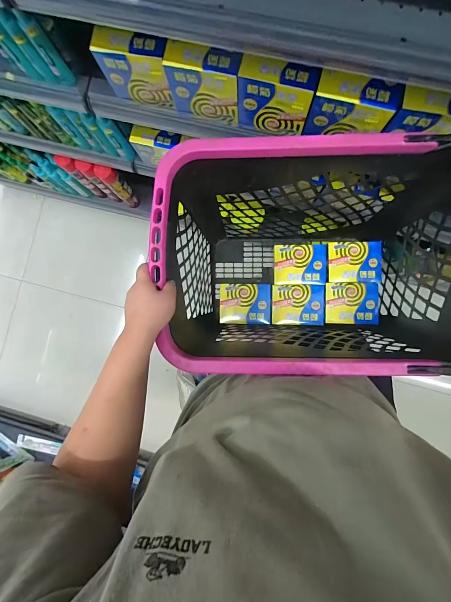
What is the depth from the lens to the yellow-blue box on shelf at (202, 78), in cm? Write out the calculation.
Opposite edges: (203, 45), (203, 119)
Physical size parallel to the image plane ≈ 13.8 cm
Apparent size = 119 − 45 = 74 px
Focal length ≈ 290 px
Depth = focal length × physical size ÷ apparent size = 290 × 13.8 ÷ 74 = 54.1 cm
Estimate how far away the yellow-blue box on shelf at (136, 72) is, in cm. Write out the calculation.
Opposite edges: (90, 48), (165, 48)
Physical size parallel to the image plane ≈ 14.5 cm
Apparent size = 165 − 90 = 75 px
Depth = focal length × physical size ÷ apparent size = 290 × 14.5 ÷ 75 = 56.1 cm
